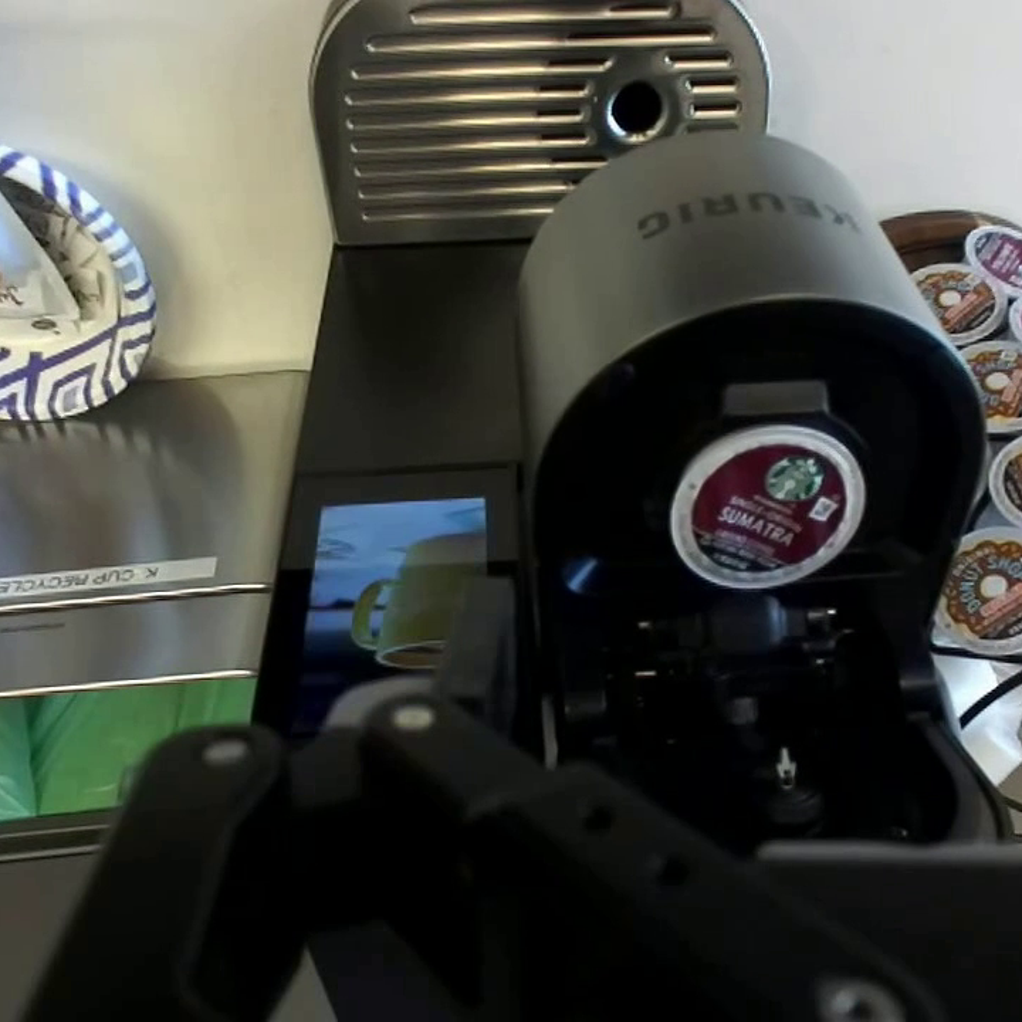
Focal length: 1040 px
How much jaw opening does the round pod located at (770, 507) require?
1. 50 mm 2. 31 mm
1.
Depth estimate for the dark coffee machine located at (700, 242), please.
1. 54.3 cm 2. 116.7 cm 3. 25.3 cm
3.
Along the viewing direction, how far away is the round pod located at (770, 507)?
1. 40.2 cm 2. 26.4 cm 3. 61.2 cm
2.
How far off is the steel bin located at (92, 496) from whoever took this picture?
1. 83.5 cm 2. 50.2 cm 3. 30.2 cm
2.
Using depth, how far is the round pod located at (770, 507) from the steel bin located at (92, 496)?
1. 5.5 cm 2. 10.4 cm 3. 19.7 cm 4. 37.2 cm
4.
